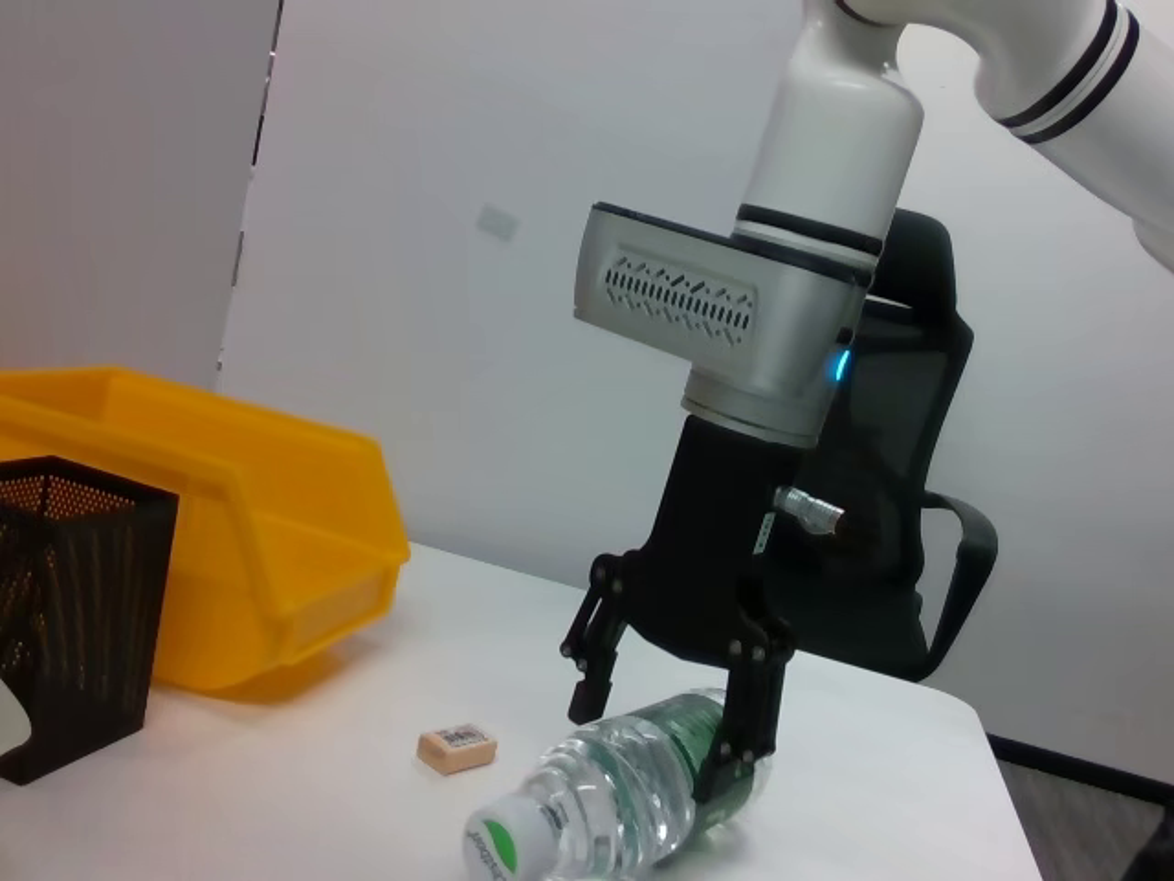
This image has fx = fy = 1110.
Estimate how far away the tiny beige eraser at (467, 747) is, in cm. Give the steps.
Actual span: about 3.7 cm
Edges: (419, 757), (496, 742)
Span in pixels = sqrt((496 - 419)^2 + (757 - 742)^2) = 78 px
Distance = focal length * actual span / span in pixels = 1110 * 3.7 / 78 = 52.7 cm
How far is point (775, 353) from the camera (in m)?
0.41
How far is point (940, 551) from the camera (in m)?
2.38
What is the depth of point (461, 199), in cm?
85.9
